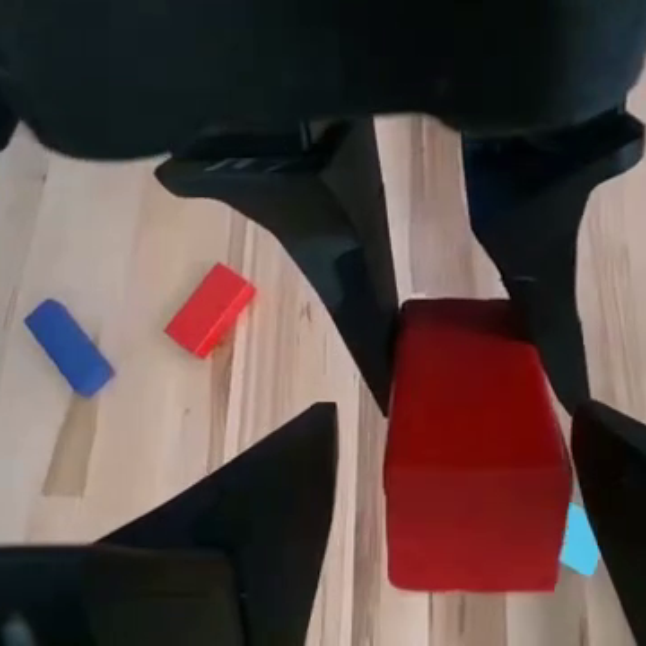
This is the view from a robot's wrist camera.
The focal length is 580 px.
Operator: Would a person facing the camera need to reach to their left to get the red block near (478, 472)?
Robot: Yes
Operator: With pixel columns counted from the left edge, is the centre column minus the red block near (478, 472)'s column positive or negative?
Robot: Negative
